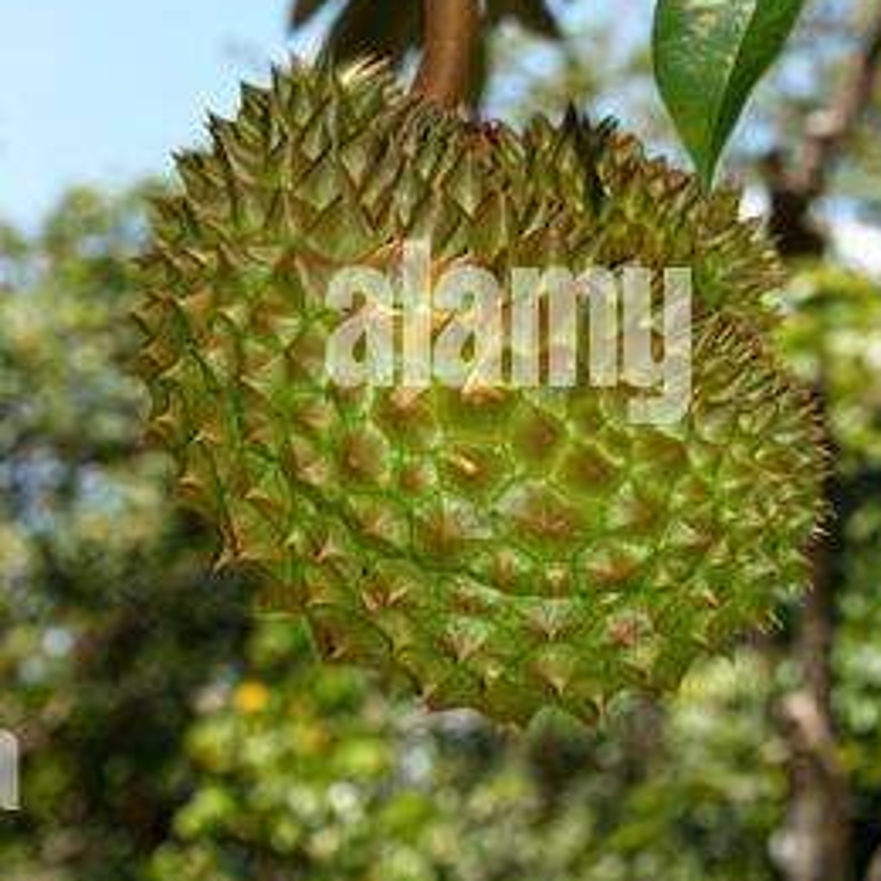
From where the picture was taken, the durian fruit is about 0.80 metres away.
The durian fruit measures 0.22 metres across.
